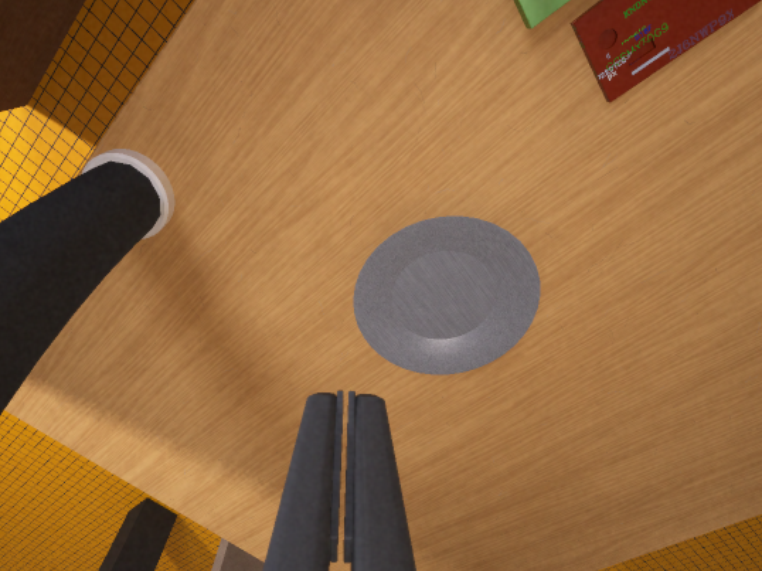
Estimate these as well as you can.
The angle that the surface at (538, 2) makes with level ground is 0°.
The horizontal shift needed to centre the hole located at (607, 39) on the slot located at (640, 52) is 30 millimeters.
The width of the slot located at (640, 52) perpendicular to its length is 9 millimeters.
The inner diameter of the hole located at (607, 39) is 15 millimeters.
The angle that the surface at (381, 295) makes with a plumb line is 70°.
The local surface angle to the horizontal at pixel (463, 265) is 0°.
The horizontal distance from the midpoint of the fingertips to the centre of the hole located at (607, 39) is 199 millimeters.
